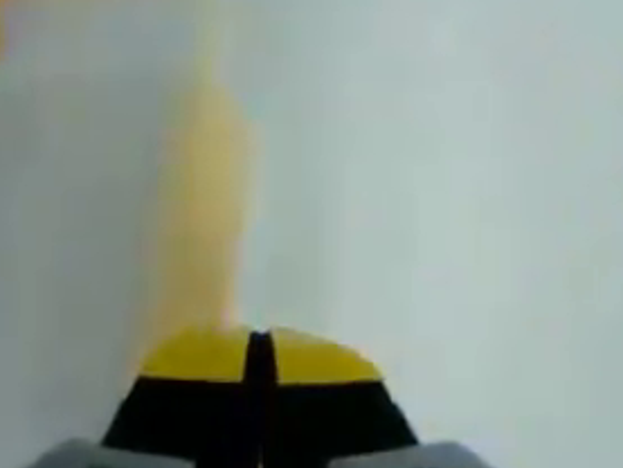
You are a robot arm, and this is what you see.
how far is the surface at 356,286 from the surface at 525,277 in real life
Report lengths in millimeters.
~66mm
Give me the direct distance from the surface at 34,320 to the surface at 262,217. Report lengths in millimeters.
Estimated: 111mm.
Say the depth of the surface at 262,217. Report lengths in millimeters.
Looks like 181mm.
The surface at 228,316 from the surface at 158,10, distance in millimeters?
Somewhere around 142mm.
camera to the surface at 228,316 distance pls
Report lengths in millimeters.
It's 177mm away.
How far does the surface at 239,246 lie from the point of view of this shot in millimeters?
Somewhere near 180mm.
